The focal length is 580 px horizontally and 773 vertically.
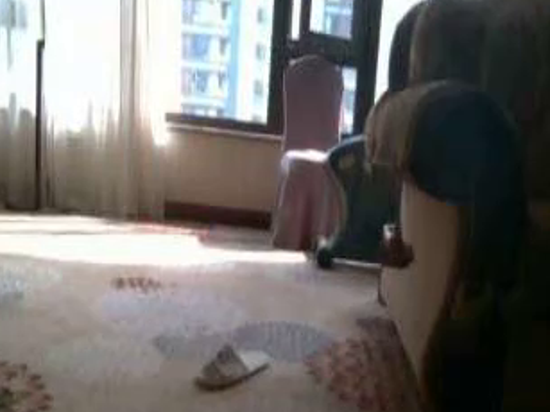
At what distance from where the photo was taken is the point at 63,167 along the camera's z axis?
3.929m

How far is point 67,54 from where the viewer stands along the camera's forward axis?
3.913m

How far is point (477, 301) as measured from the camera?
1.398 m

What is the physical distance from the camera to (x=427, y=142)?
136.8cm

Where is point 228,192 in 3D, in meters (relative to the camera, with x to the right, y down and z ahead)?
(-0.314, -0.058, 4.000)

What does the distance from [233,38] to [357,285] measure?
1.871m

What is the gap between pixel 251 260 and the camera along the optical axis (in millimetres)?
3050

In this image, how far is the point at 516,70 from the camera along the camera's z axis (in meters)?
1.882

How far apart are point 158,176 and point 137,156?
0.164 metres

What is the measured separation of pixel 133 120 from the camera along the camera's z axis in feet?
12.829

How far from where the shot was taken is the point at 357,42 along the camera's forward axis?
4.013m

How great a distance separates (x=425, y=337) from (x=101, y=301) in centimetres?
123.5

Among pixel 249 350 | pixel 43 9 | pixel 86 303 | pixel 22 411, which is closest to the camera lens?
pixel 22 411

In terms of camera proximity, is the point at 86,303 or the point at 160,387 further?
the point at 86,303

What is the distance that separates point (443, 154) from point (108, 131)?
2.945 meters

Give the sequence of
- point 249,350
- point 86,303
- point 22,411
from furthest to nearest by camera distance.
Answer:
point 86,303, point 249,350, point 22,411

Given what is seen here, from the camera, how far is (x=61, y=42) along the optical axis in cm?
391.3

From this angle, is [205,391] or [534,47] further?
[534,47]

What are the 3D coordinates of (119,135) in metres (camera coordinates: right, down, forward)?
(-1.007, -0.331, 3.909)

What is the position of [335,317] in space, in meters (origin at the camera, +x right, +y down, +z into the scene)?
(0.234, 0.327, 2.235)

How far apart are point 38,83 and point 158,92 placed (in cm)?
74.2

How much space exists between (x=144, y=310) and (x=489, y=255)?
1.247 m
